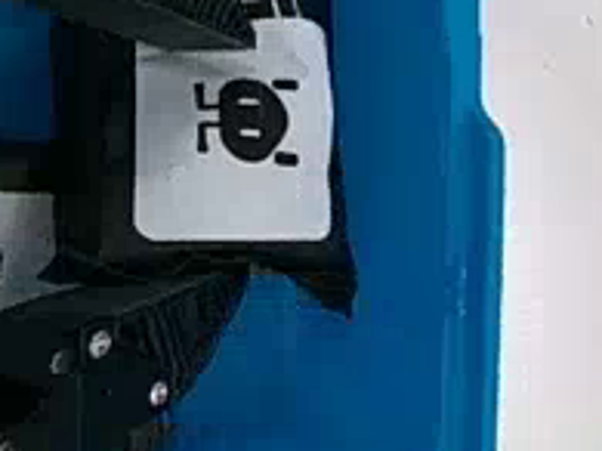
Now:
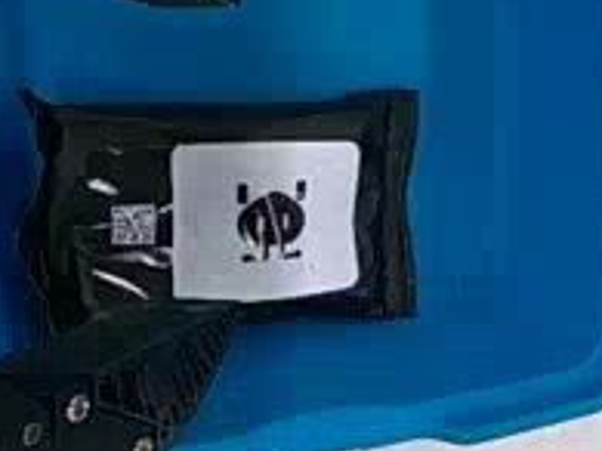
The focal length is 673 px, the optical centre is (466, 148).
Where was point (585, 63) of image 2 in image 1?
[408, 103]
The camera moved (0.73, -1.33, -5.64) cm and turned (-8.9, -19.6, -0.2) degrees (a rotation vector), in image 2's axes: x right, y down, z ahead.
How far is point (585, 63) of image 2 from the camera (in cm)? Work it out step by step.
Same point in image 1: (408, 103)
Lens distortion: small
Corrected for the turn = (408, 103) rotated by (8.9, 19.6, 0.2) degrees = (644, -8)
Parallax in y = -8 - 63 = -71 px
Pixels from centre = -8 - 148 = -156 px
Depth = (focal length · move down - pixels from centre · move ahead) / parallax = (673 · (-1.33) - (-156) · (-5.64)) / (-71) = (-895.09 - 879.84) / (-71) = -1774.93 / (-71) = 25.0 cm
